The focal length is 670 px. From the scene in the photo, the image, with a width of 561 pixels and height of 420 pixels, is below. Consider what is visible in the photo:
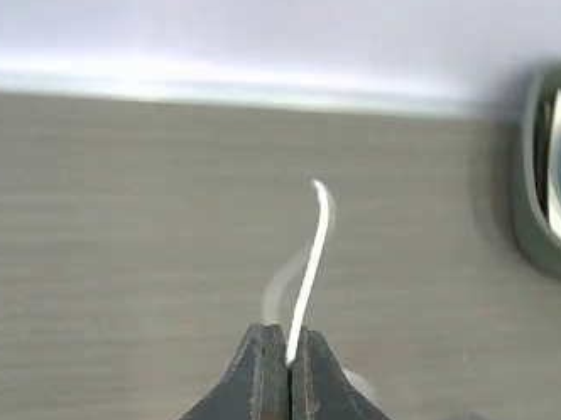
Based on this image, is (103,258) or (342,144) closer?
(103,258)

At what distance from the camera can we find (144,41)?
619 millimetres

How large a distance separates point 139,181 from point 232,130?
10.5cm

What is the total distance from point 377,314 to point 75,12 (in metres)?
0.364

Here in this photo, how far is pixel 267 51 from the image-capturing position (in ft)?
2.125

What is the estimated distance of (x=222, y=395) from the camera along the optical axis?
101 mm

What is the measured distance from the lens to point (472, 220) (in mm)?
640

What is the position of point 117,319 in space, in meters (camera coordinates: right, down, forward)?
(-0.124, 0.084, 0.507)

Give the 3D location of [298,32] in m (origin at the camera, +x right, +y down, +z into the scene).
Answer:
(0.017, -0.164, 0.634)

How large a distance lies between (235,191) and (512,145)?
31.4cm

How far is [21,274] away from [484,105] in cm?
50.6

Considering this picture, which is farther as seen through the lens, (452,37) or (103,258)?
(452,37)

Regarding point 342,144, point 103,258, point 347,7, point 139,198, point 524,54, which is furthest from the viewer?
point 524,54

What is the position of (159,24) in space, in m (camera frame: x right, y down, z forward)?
(-0.106, -0.163, 0.604)

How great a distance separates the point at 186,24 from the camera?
60.8cm

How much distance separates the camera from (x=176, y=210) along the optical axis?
22.53 inches

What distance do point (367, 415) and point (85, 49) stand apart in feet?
1.912

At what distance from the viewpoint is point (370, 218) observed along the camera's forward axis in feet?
2.012

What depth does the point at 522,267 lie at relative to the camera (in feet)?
2.044

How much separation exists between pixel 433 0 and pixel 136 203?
32.7 centimetres

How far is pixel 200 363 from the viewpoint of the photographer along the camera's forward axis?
503mm

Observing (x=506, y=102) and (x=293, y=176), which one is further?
(x=506, y=102)

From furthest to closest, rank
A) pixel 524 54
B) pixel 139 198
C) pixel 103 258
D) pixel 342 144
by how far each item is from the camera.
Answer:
pixel 524 54, pixel 342 144, pixel 139 198, pixel 103 258
